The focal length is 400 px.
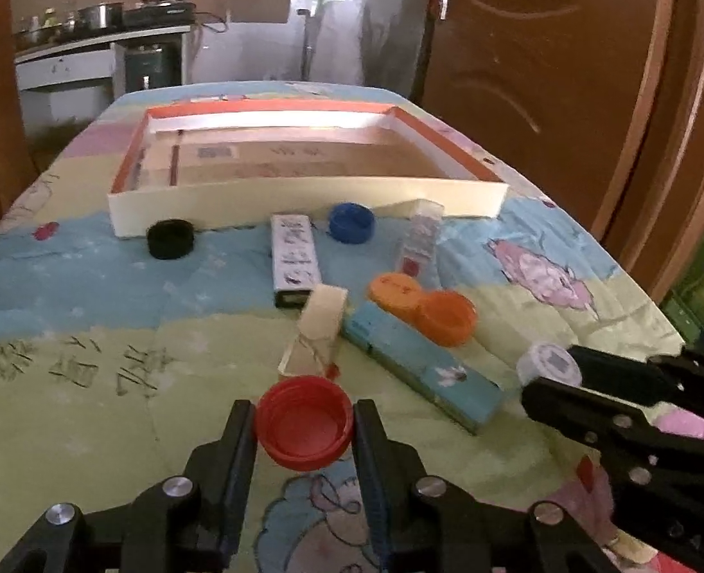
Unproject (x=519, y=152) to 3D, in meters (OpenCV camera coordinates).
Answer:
(0.380, -0.299, 0.792)

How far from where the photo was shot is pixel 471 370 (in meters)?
0.169

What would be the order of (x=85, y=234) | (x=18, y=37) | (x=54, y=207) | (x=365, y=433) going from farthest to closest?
(x=18, y=37), (x=54, y=207), (x=85, y=234), (x=365, y=433)

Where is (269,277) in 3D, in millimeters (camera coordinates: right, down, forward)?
(-46, -5, 217)

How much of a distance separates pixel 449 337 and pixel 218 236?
15.3 cm

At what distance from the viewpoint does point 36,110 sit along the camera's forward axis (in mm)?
1329

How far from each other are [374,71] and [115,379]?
1917 mm

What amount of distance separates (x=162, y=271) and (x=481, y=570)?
20.9 centimetres

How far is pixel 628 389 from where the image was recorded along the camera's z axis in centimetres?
14.2

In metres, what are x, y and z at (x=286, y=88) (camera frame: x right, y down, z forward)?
(-0.106, -0.351, 0.629)

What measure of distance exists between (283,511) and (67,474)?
0.275ft

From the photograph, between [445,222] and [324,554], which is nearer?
[324,554]

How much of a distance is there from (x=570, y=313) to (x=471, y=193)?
0.391 ft

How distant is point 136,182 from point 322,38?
1427 millimetres

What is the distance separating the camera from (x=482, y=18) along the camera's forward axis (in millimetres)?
826

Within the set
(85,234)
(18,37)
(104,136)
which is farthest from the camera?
(18,37)

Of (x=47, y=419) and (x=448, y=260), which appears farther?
(x=448, y=260)

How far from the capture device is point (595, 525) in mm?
124

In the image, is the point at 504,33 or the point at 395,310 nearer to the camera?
the point at 395,310

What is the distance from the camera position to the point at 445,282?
23.5cm

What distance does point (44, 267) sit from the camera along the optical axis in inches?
7.46

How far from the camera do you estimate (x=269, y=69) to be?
1924 mm

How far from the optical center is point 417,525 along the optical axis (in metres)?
0.067
